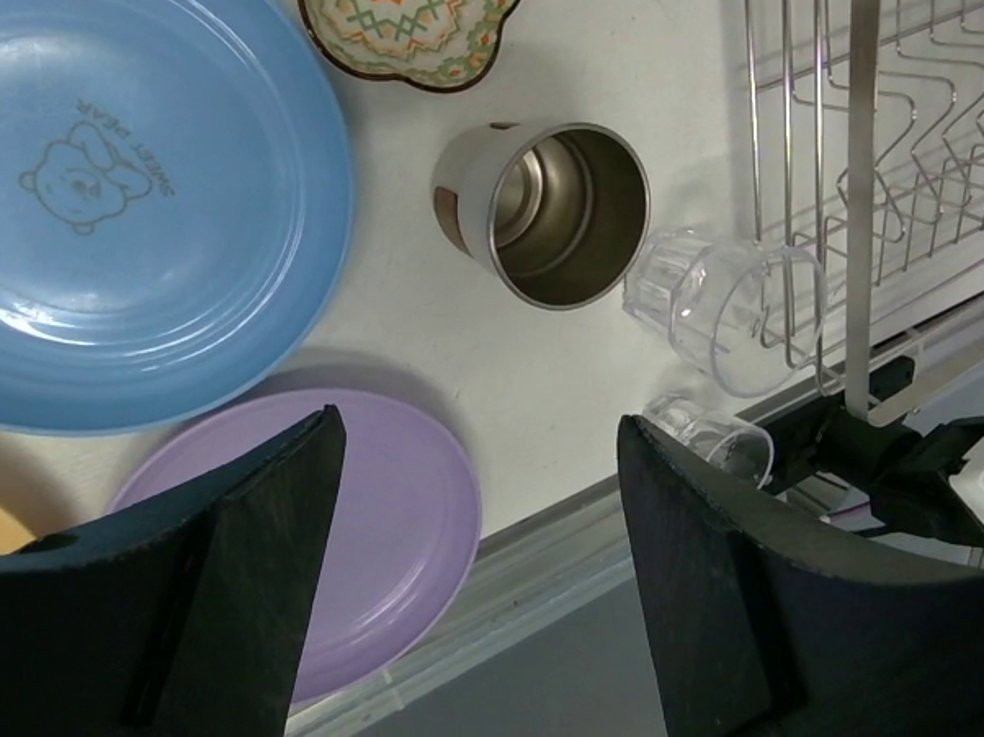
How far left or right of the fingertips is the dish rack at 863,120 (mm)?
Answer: 165 to the right
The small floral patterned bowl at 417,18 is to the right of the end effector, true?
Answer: No.
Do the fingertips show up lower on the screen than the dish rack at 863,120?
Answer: Yes.
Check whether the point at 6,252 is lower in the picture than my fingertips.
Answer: No.
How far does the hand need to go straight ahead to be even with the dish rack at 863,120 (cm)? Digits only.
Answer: 18.1
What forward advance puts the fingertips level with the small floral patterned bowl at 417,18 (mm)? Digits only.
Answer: 208
